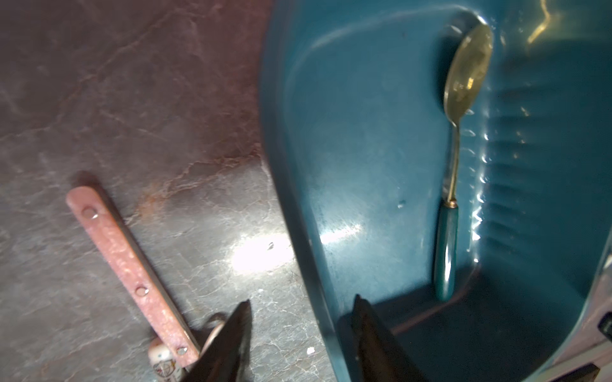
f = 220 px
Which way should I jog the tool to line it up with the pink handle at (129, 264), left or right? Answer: left
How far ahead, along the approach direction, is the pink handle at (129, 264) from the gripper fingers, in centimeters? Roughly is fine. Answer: 2
